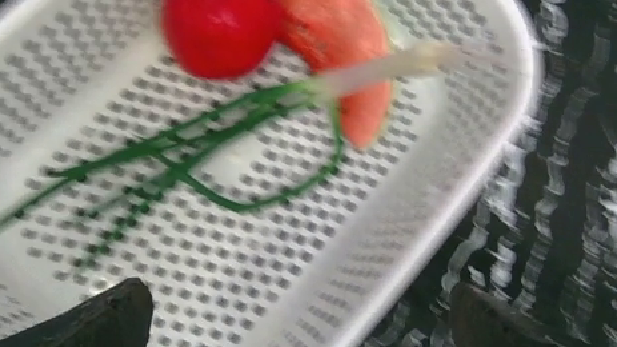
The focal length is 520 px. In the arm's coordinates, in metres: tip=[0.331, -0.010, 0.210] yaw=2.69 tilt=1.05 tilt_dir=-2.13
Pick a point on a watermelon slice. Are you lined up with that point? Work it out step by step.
Watermelon slice: at (332, 22)
Going straight down, the gripper lands at: (249, 307)
Offset right in the image ≈ 0.047 m
Offset up in the image ≈ 0.190 m
Image right, in the arm's axes = (cos(yaw), sin(yaw)) = (cos(2.69), sin(2.69)) = (-0.900, 0.436)
Image up, in the arm's axes = (-sin(yaw), cos(yaw)) = (-0.436, -0.900)
Move = offset right × image right + offset up × image up = 0.047 × (-0.900, 0.436) + 0.190 × (-0.436, -0.900) = (-0.125, -0.151) m
Target = tip + move = (0.331, -0.010) + (-0.125, -0.151) = (0.206, -0.161) m
Length of the move = √((-0.125)² + (-0.151)²) = 0.196 m
Lined up (within 0.02 m)? 0.196 ≥ 0.02, so no
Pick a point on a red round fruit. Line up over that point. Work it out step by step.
Red round fruit: at (223, 15)
Going straight down, the gripper lands at: (249, 307)
Offset right in the image ≈ -0.026 m
Offset up in the image ≈ 0.161 m
Image right, in the arm's axes = (cos(yaw), sin(yaw)) = (cos(2.69), sin(2.69)) = (-0.900, 0.436)
Image up, in the arm's axes = (-sin(yaw), cos(yaw)) = (-0.436, -0.900)
Move = offset right × image right + offset up × image up = -0.026 × (-0.900, 0.436) + 0.161 × (-0.436, -0.900) = (-0.047, -0.156) m
Target = tip + move = (0.331, -0.010) + (-0.047, -0.156) = (0.284, -0.166) m
Length of the move = √((-0.047)² + (-0.156)²) = 0.163 m
Lined up before the move (within 0.02 m)? 0.163 ≥ 0.02, so no
